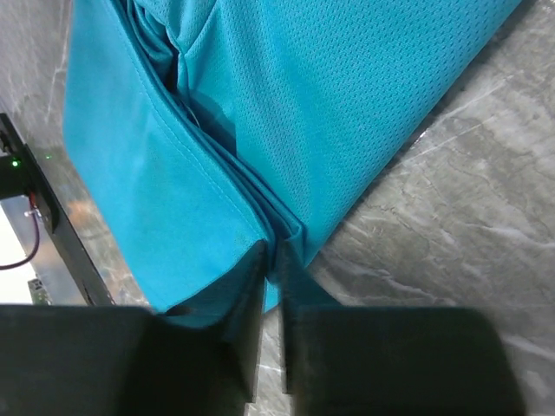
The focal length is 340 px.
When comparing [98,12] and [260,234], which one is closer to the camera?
[260,234]

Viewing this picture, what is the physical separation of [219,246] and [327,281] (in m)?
0.06

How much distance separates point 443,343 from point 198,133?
13.6 cm

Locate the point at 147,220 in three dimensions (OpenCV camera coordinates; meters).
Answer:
(-0.089, 0.009, 0.221)

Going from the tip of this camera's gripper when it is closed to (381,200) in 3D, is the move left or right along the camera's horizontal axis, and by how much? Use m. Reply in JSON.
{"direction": "right", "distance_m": 0.040}

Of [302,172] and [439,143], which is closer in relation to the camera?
[439,143]

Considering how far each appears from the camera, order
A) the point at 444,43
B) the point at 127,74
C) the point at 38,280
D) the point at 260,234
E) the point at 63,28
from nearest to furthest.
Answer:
the point at 444,43 < the point at 260,234 < the point at 127,74 < the point at 63,28 < the point at 38,280

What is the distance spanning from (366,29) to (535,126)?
5.1 cm

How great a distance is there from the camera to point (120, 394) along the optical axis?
0.03 meters

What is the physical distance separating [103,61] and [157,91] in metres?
0.09

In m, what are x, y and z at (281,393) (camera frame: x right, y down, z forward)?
(-0.002, 0.118, 0.213)

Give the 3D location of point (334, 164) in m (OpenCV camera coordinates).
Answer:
(0.017, -0.014, 0.117)

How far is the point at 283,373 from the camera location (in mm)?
203

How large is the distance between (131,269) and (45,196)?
0.31 metres

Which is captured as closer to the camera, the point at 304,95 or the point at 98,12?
the point at 304,95

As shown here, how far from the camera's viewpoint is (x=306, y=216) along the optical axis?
0.14 metres

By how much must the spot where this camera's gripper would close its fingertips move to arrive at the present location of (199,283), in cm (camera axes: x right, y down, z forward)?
(-4.6, 2.8, 5.6)

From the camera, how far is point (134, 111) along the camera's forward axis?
0.19 metres

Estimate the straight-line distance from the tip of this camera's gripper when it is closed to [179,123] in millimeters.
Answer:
68

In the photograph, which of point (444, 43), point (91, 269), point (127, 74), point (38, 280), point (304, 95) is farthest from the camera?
point (38, 280)

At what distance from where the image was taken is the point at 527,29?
0.08 meters

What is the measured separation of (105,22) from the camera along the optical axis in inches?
7.48

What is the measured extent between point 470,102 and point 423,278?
0.06 m

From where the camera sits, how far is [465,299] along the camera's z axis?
0.368 ft

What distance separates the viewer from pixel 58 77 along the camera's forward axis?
31.3cm

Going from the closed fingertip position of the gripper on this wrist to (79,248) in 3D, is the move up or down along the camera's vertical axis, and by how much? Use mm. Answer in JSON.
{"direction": "down", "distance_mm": 39}

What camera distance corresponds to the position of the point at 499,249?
0.10m
